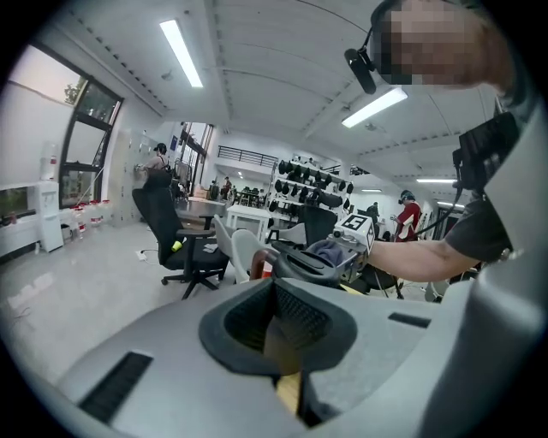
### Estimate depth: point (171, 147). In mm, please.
3292 mm

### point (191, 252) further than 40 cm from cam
yes

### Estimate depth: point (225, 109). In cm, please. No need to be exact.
225 cm

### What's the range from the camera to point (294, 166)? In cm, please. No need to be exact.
270 cm

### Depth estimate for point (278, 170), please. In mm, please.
2660 mm

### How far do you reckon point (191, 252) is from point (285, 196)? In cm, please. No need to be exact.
230 cm

